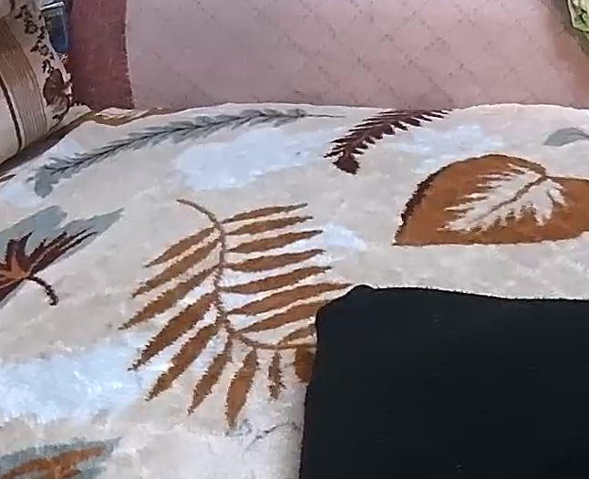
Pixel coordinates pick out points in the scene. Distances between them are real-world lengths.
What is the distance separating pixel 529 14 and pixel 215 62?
0.31 m

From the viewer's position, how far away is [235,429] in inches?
7.82

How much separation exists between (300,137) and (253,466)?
29.5cm

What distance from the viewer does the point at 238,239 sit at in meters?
0.31

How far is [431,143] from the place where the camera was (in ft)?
1.38

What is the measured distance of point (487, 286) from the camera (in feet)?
0.87

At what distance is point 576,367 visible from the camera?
14.1cm

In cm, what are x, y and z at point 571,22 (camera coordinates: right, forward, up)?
(25.4, 47.5, 22.7)

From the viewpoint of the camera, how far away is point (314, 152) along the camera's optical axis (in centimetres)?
40.3

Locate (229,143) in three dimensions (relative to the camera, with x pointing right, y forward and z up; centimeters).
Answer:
(-5.0, 42.5, 7.4)

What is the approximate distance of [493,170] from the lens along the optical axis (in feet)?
1.24

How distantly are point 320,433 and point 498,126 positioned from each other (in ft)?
1.26

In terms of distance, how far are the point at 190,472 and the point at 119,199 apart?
21.8cm

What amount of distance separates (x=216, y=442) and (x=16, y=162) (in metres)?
0.34

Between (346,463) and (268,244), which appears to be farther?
(268,244)

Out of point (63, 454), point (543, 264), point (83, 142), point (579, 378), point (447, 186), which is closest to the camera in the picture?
point (579, 378)

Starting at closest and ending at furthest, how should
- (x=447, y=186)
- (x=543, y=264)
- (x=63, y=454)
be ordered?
(x=63, y=454), (x=543, y=264), (x=447, y=186)

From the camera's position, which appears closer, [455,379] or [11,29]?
[455,379]

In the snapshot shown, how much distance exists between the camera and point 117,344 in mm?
240

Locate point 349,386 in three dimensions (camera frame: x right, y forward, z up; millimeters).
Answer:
(16, 157, -42)

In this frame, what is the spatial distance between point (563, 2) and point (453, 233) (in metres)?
0.33

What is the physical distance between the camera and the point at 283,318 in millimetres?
249

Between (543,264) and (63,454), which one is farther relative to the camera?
(543,264)
